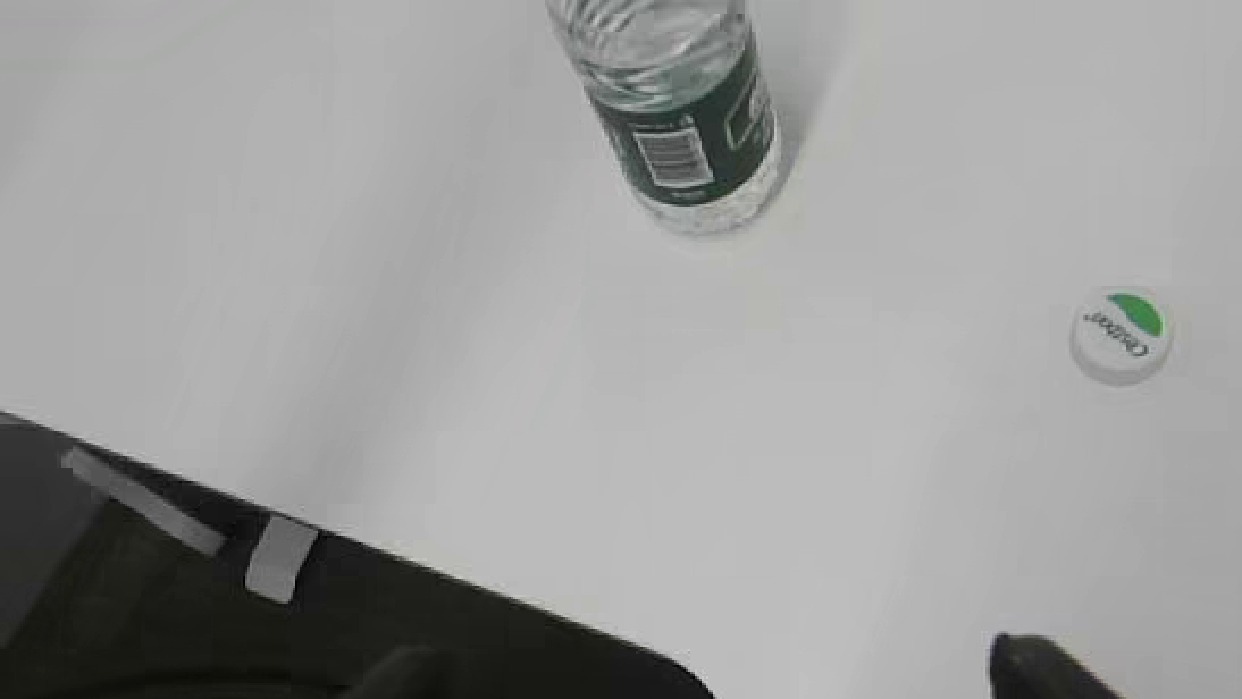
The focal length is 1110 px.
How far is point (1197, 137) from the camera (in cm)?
39.3
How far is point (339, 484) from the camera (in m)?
0.411
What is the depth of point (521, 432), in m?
0.405
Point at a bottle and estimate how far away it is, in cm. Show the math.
Location: (668, 69)
Edge pixels: (604, 122), (764, 79)
Span in the image = sqrt((764 - 604)**2 + (122 - 79)**2) = 166 px
Physical span ~ 5.4 cm
Distance = focal length * physical span / span in the image = 1110 * 5.4 / 166 = 36.1 cm
